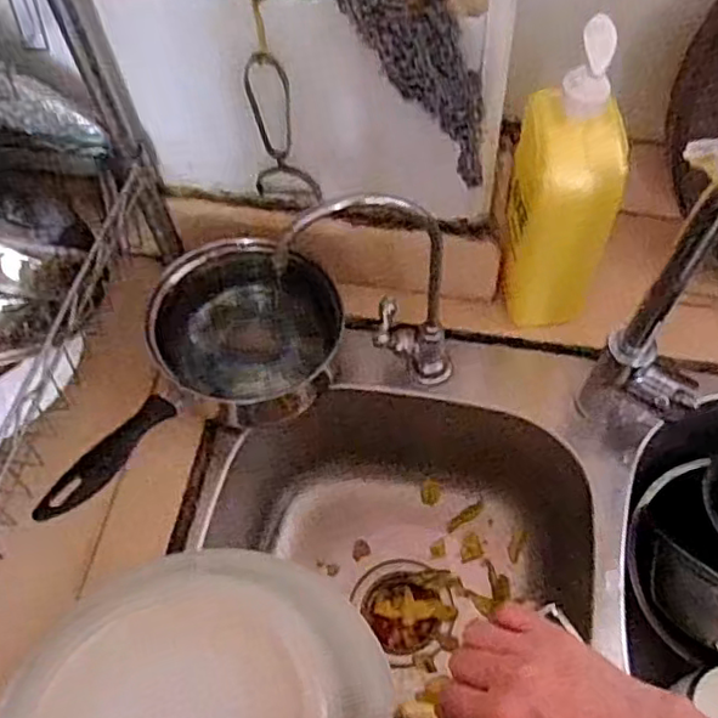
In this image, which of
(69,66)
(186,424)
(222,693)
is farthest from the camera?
(186,424)

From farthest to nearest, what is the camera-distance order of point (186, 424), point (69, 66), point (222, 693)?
point (186, 424) > point (69, 66) > point (222, 693)

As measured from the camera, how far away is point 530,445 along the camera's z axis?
2.259 feet

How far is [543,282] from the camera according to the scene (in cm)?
64.4

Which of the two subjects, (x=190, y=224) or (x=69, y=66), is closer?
(x=69, y=66)

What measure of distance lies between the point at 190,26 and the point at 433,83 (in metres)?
0.183

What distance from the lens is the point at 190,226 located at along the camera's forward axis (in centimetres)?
71.9

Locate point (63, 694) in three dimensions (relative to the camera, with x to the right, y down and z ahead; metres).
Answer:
(-0.180, 0.210, 0.462)

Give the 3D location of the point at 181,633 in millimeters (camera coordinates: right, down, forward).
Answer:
(-113, 181, 479)

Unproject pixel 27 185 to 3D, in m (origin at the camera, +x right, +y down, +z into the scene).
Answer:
(-0.282, -0.147, 0.688)

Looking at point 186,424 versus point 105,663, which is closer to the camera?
point 105,663

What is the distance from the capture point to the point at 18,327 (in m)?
0.606

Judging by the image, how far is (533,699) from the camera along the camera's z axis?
0.362 meters

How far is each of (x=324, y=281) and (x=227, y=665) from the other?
0.336 metres

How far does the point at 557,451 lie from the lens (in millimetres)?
670

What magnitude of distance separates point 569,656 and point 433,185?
0.411 metres

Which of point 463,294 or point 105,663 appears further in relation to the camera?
point 463,294

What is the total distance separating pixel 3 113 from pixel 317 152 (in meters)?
0.240

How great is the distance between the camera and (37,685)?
0.467 metres

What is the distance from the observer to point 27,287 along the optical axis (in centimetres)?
60.2

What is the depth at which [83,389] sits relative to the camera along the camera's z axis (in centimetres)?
63.0

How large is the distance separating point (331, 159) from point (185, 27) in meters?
0.141

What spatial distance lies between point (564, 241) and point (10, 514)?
471mm
